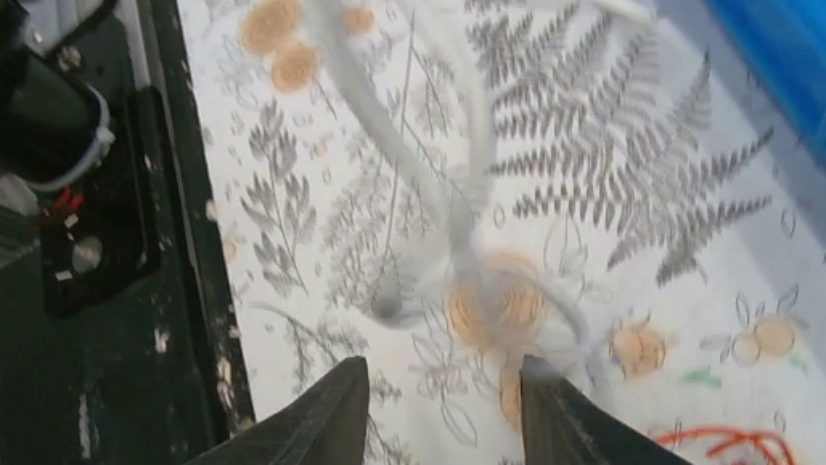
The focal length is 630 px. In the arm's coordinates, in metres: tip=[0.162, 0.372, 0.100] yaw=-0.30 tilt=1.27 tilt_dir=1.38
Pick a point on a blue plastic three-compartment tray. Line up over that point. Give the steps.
Blue plastic three-compartment tray: pixel (793, 4)
Where the gripper would land: (529, 431)
Error right in the image ~ 0.099 m
Error up in the image ~ 0.110 m
Image right, in the arm's axes = (cos(yaw), sin(yaw)) = (cos(-0.30), sin(-0.30)) = (0.955, -0.296)
Image up, in the arm's axes = (-sin(yaw), cos(yaw)) = (0.296, 0.955)
Move = error right * image right + error up * image up = 0.099 * (0.955, -0.296) + 0.110 * (0.296, 0.955) = (0.127, 0.076) m
Target = tip + move = (0.162, 0.372) + (0.127, 0.076) = (0.289, 0.448) m
Length of the move = sqrt(0.127**2 + 0.076**2) = 0.148 m
Lined up before the move (within 0.02 m)? 0.148 >= 0.02, so no
